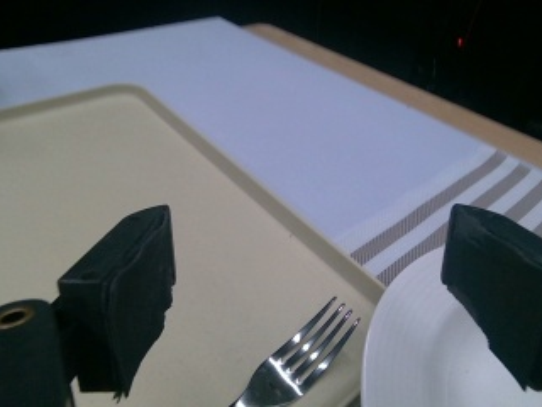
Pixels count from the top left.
The scene depth at the plate located at (425, 356) is 16.8 cm.
The fork tines located at (302, 351) appear at a camera distance of 19.2 cm.
The plate located at (425, 356) and the fork tines located at (302, 351) sit about 6.0 cm from each other.
Point (83, 238) has a depth from the camera of 24.5 cm.
Point (60, 53) has a depth from the camera of 49.0 cm.
The distance between the lens and point (422, 324) is 17.7 cm.
The picture puts point (90, 368) at a depth of 6.4 cm.
